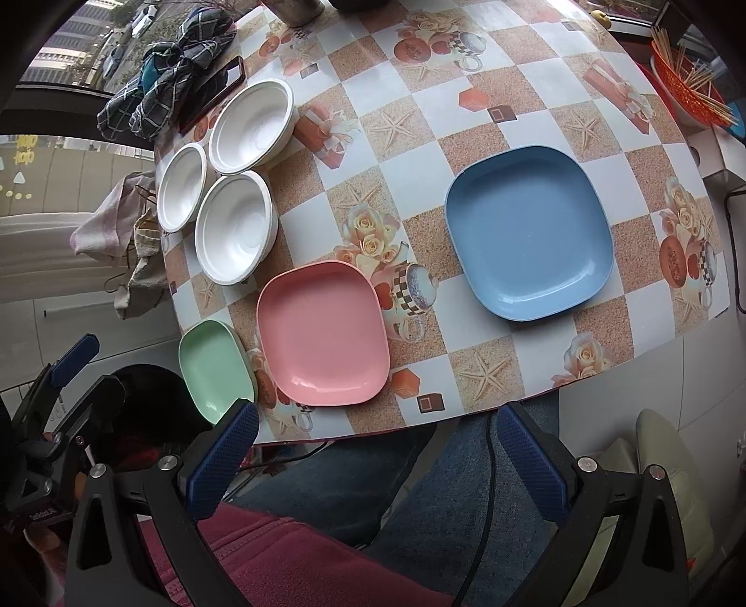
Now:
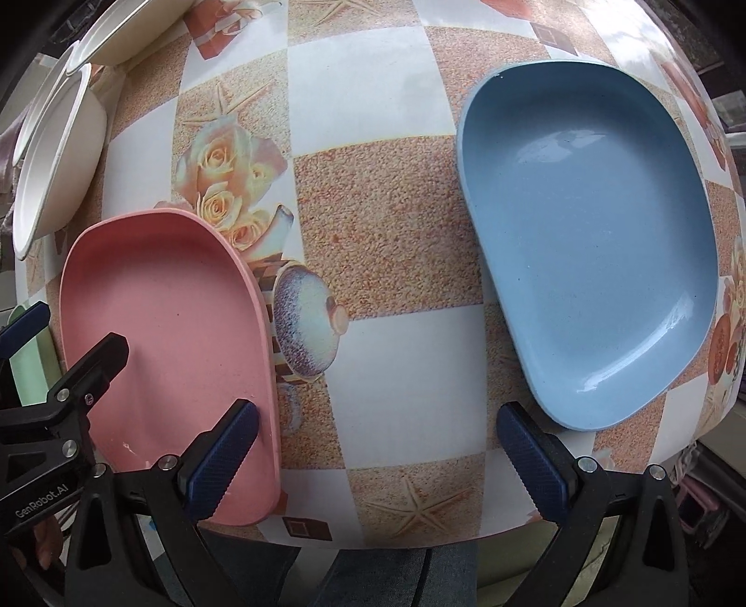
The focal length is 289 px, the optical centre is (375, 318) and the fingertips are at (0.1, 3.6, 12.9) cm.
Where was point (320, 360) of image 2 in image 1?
[429, 300]
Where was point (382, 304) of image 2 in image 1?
[450, 272]
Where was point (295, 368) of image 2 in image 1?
[419, 306]
